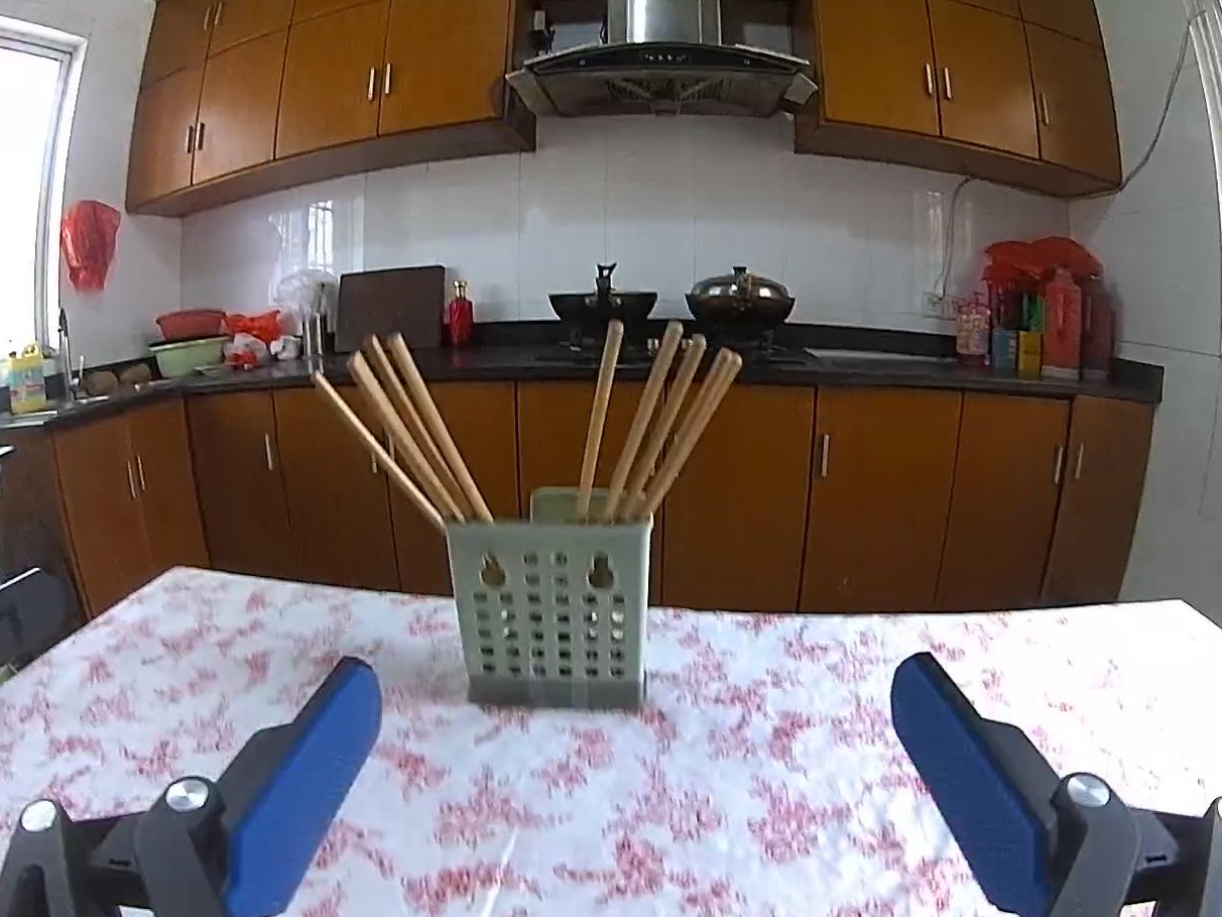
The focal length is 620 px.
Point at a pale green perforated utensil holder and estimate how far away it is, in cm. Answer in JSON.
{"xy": [547, 591], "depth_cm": 38.7}
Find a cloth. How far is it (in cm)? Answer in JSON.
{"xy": [704, 915], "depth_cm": 24.6}
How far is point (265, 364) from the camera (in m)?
1.865
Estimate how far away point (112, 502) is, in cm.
125.9
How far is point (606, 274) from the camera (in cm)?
163.4
